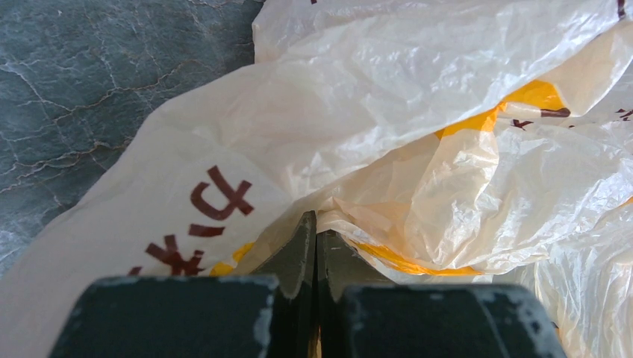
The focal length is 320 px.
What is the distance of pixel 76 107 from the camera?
11.3 centimetres

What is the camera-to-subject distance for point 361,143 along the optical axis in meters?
0.113

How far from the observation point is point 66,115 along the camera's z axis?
11.1cm

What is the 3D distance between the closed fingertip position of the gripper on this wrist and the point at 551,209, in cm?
11.1

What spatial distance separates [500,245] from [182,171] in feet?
0.435

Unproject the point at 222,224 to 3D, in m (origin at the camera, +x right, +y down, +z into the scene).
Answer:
(-0.030, 0.013, 0.098)

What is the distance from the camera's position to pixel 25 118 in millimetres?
105

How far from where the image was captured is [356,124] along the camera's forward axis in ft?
0.372

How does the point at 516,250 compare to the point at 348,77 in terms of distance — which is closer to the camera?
the point at 348,77

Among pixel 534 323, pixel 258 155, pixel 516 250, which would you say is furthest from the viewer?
pixel 516 250

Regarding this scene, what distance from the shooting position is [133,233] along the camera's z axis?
0.304 ft

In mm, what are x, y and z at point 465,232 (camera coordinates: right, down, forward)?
(57, 21, 128)

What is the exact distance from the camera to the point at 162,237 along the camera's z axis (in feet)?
0.303

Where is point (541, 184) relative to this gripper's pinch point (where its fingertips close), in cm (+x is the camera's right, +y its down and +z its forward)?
(10.8, -1.6, 0.5)

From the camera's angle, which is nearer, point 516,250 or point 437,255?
point 437,255

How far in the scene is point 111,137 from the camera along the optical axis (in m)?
0.119

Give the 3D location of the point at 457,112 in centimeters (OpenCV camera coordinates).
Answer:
(5.0, -2.5, 11.8)

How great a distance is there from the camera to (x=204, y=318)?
0.031 meters

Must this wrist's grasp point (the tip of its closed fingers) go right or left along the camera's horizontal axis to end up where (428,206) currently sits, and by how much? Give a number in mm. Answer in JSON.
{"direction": "right", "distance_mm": 42}

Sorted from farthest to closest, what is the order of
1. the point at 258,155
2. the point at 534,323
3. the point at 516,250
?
the point at 516,250
the point at 258,155
the point at 534,323

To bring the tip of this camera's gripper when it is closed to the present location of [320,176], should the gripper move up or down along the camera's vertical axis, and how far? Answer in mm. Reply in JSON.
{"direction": "up", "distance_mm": 20}

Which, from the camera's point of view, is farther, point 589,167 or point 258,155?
point 589,167

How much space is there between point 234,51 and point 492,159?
12.4 cm

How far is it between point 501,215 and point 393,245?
0.055 m

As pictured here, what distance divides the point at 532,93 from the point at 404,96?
79 mm

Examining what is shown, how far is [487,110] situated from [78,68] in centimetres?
15.1
